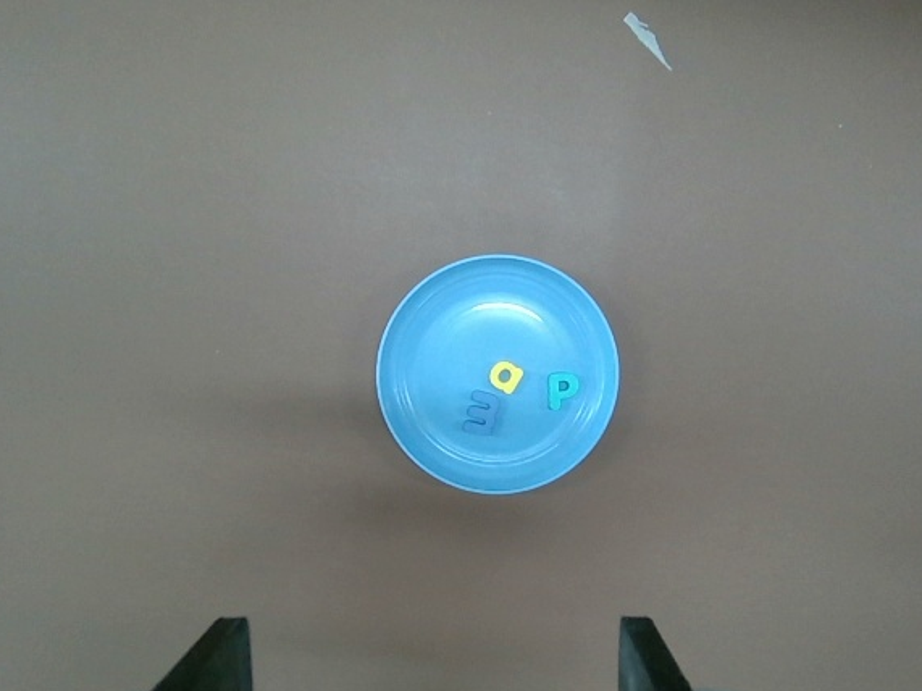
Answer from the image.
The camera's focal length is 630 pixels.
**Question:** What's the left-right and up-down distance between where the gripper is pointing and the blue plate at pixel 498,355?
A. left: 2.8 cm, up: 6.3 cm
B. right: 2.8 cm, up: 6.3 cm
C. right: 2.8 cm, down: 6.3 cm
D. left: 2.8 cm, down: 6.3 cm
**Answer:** B

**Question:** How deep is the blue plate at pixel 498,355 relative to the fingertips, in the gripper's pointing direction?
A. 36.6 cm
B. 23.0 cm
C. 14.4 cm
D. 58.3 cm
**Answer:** A

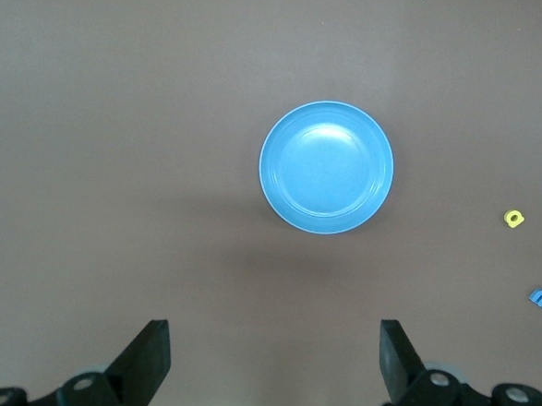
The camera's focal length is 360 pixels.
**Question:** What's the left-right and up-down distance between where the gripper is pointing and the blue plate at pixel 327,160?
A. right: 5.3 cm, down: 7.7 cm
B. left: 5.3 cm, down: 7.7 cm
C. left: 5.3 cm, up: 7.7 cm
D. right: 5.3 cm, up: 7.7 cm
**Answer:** D

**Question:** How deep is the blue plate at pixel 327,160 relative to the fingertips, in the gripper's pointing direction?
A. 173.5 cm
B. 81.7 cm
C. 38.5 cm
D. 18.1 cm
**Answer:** C

